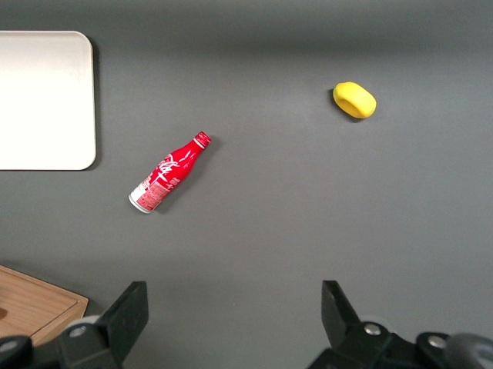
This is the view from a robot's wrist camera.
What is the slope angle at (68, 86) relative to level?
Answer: 2°
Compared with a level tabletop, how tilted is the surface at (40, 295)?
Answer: 74°
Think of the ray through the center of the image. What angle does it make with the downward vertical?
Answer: 3°
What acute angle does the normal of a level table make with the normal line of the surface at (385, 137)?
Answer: 0°
